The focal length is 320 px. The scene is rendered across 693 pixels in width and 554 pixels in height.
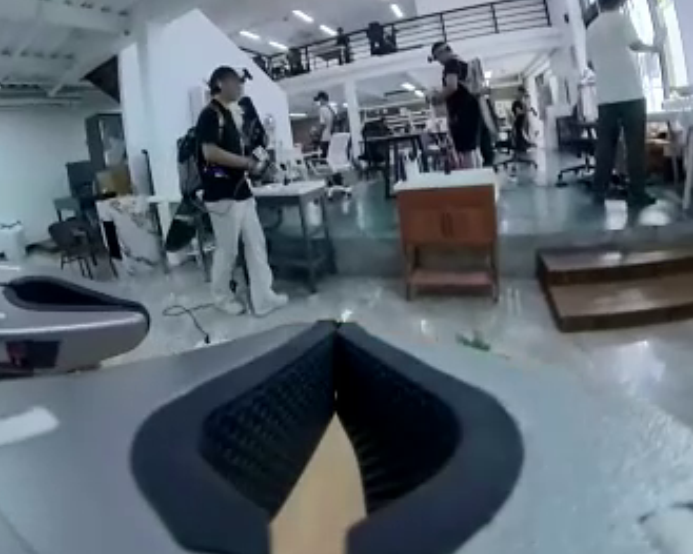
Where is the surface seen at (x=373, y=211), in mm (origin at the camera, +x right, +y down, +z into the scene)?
(281, -649, 3185)

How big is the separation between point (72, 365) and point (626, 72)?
9.979 feet

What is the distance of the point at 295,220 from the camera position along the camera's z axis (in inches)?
109.71

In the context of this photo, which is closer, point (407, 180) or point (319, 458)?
point (319, 458)

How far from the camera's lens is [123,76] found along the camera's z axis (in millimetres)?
2832

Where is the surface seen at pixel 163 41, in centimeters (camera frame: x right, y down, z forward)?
(-204.8, -240.2, 247.8)

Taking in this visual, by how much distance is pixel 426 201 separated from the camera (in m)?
1.768

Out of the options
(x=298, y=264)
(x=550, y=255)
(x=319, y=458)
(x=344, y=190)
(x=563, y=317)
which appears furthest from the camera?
(x=344, y=190)

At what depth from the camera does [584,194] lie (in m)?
2.485

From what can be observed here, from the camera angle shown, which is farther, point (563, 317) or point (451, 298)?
point (451, 298)

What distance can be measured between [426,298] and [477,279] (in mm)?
344

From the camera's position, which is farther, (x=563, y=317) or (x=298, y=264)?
(x=298, y=264)

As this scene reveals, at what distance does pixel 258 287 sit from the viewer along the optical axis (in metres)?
2.180

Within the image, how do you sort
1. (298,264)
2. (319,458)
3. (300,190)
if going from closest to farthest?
(319,458) → (300,190) → (298,264)

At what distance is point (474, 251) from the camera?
2110 mm

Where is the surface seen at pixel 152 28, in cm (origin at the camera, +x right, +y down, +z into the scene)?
(-205.4, -238.6, 224.7)

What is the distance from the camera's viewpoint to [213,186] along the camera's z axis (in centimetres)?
185.6

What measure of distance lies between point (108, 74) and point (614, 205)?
615.8 centimetres

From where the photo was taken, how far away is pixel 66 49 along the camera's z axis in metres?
2.559

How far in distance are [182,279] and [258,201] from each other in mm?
1233

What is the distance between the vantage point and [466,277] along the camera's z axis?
6.632 feet

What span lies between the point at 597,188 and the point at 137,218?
4.428m

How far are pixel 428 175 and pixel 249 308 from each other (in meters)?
1.559
